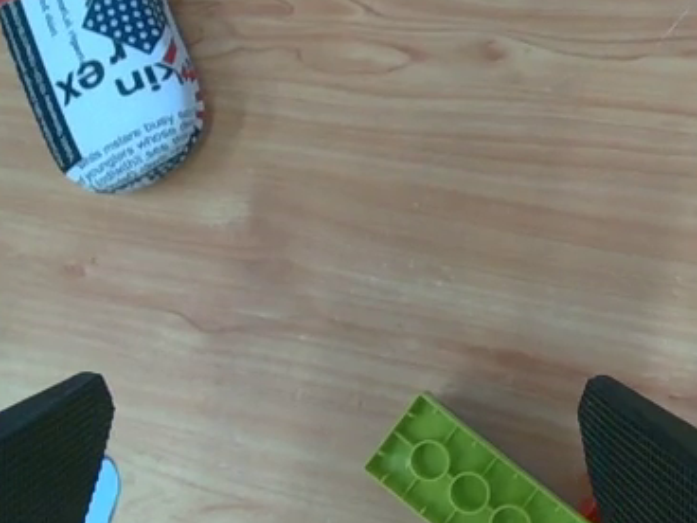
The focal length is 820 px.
Question: For this image, determine the depth of the point at (389,237). Report lengths in cm. Digits only.
Answer: 30.3

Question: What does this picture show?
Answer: A wooden surface seen between two dark gripper fingers, with a case printed with text and stars at the top left, a green toy block at the bottom, and small parts of a light blue object and a red object near the fingers.

Question: Work out how far the point at (544,393) is from the flag-patterned case near (80,10). Report lengths in cm. Digits only.
Answer: 21.4

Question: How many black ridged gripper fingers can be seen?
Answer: There are two black ridged gripper fingers.

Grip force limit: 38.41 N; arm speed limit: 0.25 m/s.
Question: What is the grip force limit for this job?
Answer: 38.41 N

